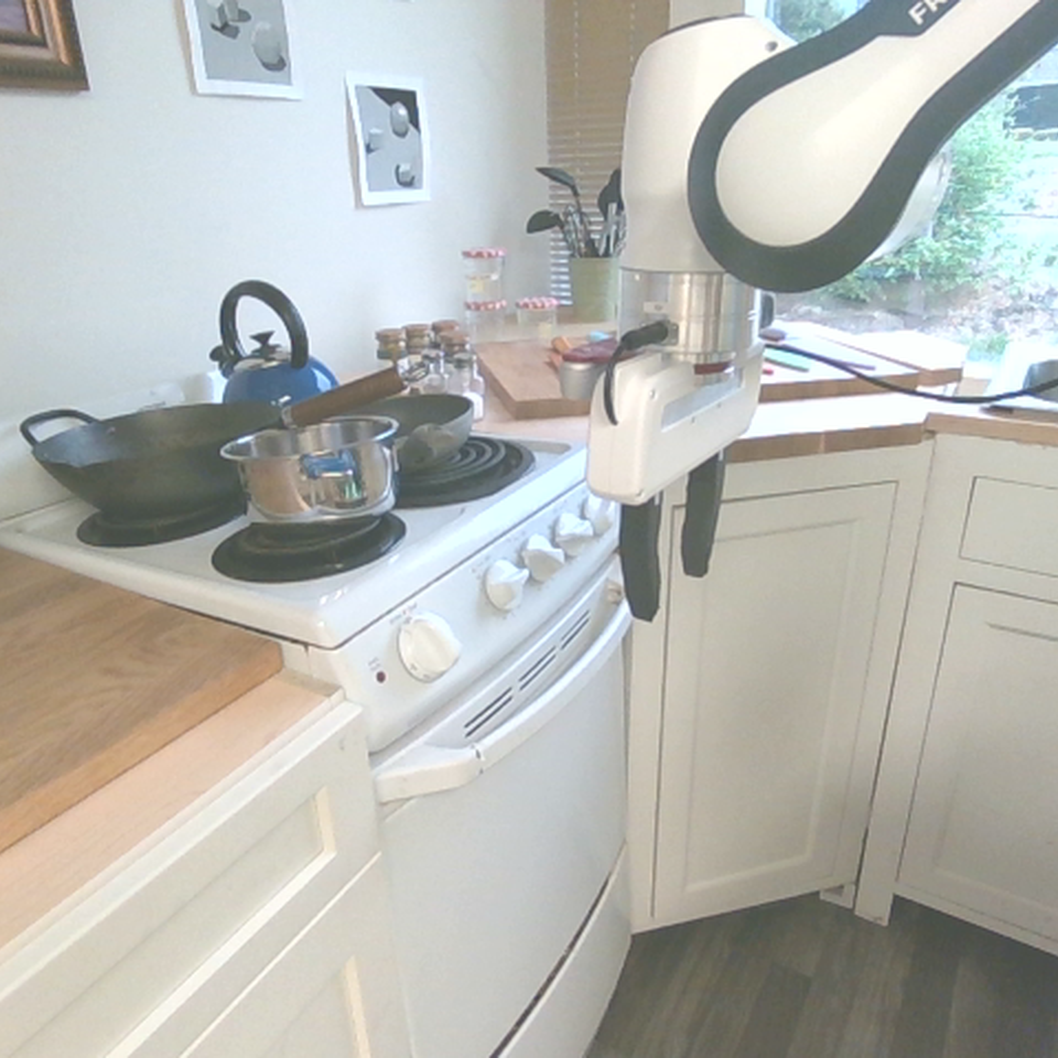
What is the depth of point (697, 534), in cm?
63.7
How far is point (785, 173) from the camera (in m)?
0.372
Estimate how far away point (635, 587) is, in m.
0.575
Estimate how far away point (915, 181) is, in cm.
36.5
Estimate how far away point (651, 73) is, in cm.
47.6
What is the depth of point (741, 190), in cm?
38.5
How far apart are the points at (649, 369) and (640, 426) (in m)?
0.032
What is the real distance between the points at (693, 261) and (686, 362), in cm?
5.8
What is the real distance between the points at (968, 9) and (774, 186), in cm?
9.1
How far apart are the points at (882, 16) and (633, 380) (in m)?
0.198
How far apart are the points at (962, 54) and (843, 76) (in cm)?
4.4
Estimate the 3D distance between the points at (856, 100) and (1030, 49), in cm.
6.3
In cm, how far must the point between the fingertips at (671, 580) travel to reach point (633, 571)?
5.8
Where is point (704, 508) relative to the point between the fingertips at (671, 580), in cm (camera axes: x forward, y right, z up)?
1.1, 2.6, 5.2
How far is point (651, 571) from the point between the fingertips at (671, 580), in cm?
6.0
